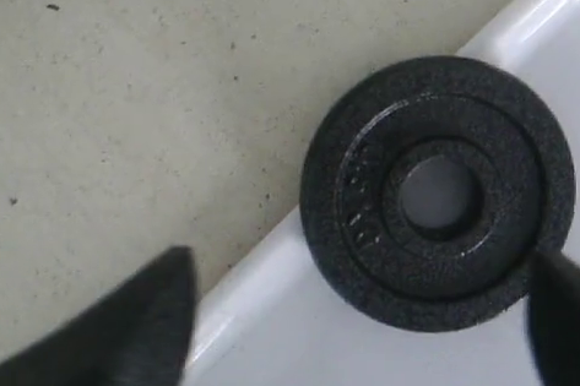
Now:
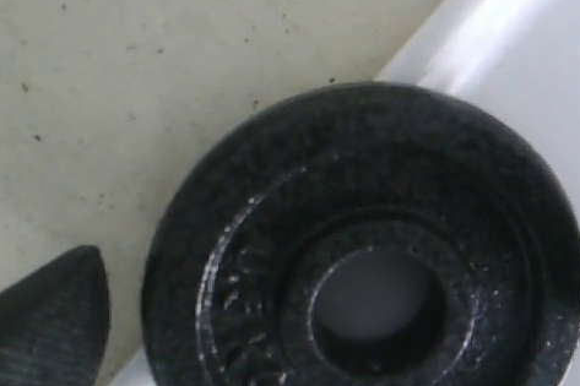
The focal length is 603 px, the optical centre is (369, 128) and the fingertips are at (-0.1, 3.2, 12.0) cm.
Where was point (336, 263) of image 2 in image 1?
[420, 162]
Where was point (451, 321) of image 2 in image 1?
[486, 210]
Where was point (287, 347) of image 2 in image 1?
[385, 213]
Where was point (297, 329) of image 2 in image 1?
[392, 202]
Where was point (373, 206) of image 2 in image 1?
[445, 132]
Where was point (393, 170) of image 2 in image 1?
[459, 110]
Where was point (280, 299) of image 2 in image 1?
[384, 182]
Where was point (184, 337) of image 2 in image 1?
[327, 197]
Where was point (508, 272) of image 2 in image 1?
[525, 187]
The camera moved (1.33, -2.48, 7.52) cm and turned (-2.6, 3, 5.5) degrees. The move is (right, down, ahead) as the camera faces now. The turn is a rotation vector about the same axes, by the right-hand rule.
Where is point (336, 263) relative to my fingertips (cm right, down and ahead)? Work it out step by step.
Same point in image 1: (420, 162)
Lens distortion: small
With the camera's turn undone = (420, 162) rotated by (2.6, -3, -5.5) degrees = (390, 131)
Parallax in y = 131 - 263 = -132 px
Pixels from centre = 131 - 128 = 3 px
Depth = (focal length * move down - pixels from centre * move ahead) / parallax = (603 * (-2.48) - 3 * 7.52) / (-132) = (-1495.44 - 22.56) / (-132) = -1518 / (-132) = 11.5 cm
Right of the camera = (x - centre x) * depth / focal length = (336 - 369) * 11.5 / 603 = -0.6 cm
Down from the camera = (y - centre y) * depth / focal length = (263 - 128) * 11.5 / 603 = 2.6 cm
From the fingertips = (right, down, depth) - fingertips = (-0.6, 2.6, 11.5) - (-0.1, 3.2, 12.0) = (-0.5, -0.6, -0.5) cm
Between the fingers? yes
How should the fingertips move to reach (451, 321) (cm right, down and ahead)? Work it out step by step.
Same point in image 1: (486, 210)
Lens distortion: small
With the camera's turn undone = (486, 210) rotated by (2.6, -3, -5.5) degrees = (459, 172)
Parallax in y = 172 - 321 = -149 px
Pixels from centre = 172 - 128 = 44 px
Depth = (focal length * move down - pixels from centre * move ahead) / parallax = (603 * (-2.48) - 44 * 7.52) / (-149) = (-1495.44 - 330.88) / (-149) = -1826.32 / (-149) = 12.3 cm
Right of the camera = (x - centre x) * depth / focal length = (451 - 369) * 12.3 / 603 = 1.7 cm
Down from the camera = (y - centre y) * depth / focal length = (321 - 128) * 12.3 / 603 = 3.9 cm
From the fingertips = (right, down, depth) - fingertips = (1.7, 3.9, 12.3) - (-0.1, 3.2, 12.0) = (1.8, 0.7, 0.3) cm
Between the fingers? yes
